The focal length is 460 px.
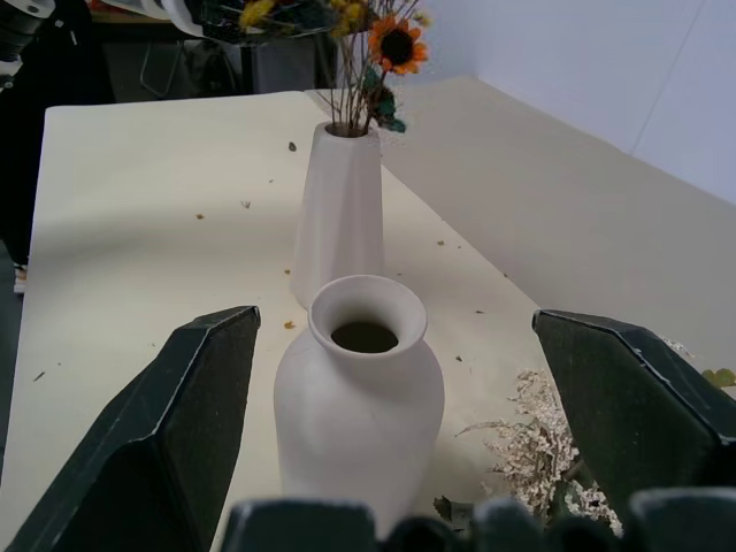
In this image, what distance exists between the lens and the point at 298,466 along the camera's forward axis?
0.202 m

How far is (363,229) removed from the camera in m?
0.323

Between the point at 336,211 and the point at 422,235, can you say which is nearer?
the point at 336,211

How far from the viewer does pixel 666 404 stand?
0.209ft

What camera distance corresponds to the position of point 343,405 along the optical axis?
0.173 m

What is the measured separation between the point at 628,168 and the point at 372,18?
60.1cm

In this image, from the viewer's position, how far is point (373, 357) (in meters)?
0.165

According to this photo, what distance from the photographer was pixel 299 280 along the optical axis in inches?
14.23

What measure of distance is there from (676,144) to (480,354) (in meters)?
0.513

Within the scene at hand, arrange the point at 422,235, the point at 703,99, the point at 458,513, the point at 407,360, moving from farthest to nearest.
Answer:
the point at 703,99
the point at 422,235
the point at 458,513
the point at 407,360

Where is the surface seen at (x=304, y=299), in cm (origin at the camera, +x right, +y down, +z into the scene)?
(-4.8, 1.9, 36.3)

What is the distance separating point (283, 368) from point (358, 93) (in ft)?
0.595

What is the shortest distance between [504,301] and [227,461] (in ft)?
1.196

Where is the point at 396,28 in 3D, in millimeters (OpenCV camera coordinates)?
(17, -132, 241)

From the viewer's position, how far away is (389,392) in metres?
0.172

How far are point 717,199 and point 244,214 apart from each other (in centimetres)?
63.5

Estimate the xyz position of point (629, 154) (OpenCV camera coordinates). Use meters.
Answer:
(0.412, -0.188, 0.701)

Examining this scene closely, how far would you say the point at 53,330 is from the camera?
0.331 m

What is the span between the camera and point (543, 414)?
22.3cm

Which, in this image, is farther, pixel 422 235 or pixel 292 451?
pixel 422 235

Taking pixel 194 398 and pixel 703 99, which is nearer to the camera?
pixel 194 398

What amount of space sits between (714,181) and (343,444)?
67.1 cm

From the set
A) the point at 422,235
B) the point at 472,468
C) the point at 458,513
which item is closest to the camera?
the point at 458,513
